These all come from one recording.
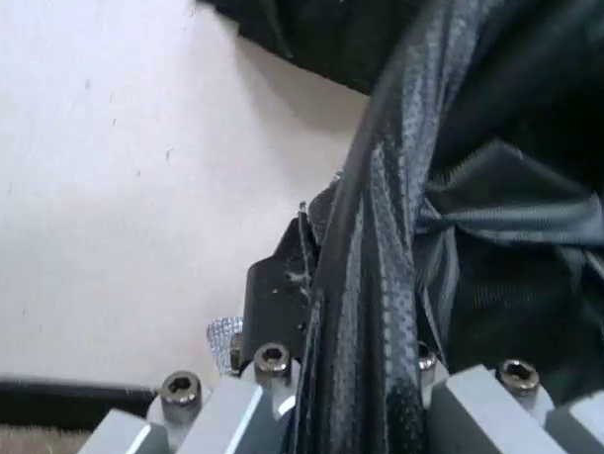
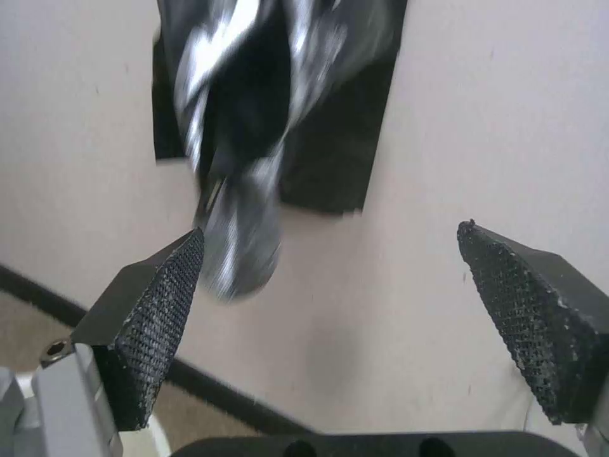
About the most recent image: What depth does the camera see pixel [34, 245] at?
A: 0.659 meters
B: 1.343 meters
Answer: A
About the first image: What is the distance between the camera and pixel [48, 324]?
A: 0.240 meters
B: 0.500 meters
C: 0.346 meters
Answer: B
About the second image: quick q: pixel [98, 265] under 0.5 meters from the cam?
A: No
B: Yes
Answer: A
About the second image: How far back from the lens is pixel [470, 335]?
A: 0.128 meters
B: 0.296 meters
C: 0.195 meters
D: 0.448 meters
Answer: D
